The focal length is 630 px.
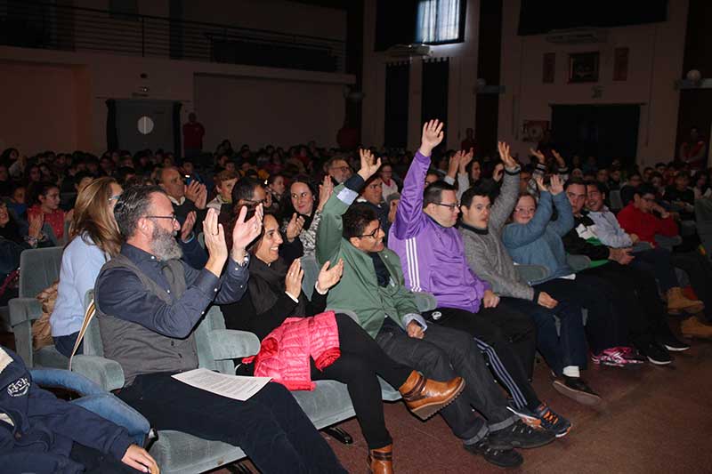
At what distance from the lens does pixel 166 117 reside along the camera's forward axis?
1490 cm

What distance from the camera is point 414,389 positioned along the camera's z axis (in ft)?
10.0

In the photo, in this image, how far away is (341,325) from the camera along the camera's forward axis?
10.3ft

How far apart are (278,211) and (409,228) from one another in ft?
4.00

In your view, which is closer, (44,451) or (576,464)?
(44,451)

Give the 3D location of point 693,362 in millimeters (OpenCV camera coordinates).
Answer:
(2526, 938, 4715)

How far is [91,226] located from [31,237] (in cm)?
212

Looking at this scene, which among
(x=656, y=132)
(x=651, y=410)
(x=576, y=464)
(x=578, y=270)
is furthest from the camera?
(x=656, y=132)

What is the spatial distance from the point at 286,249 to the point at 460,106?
43.8ft

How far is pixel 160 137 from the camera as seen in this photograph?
1496 centimetres

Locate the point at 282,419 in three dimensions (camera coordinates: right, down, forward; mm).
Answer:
(-292, 726, 2510)

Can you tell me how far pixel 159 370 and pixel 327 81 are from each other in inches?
628

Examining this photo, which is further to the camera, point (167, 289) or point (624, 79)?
point (624, 79)

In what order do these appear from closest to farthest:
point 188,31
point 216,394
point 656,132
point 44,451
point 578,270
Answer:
point 44,451 → point 216,394 → point 578,270 → point 656,132 → point 188,31

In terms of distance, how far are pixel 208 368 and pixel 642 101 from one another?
13.0 metres

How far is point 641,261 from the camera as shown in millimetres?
5402

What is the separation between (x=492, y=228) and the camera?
439cm

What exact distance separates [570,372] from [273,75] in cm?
1353

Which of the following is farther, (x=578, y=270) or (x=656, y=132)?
(x=656, y=132)

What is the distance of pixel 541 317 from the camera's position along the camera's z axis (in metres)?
4.13

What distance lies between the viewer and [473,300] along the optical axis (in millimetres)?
3957

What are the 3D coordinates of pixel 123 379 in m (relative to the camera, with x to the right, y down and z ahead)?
(-0.92, 0.57, 2.50)

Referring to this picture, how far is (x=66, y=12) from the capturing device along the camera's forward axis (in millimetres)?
14094
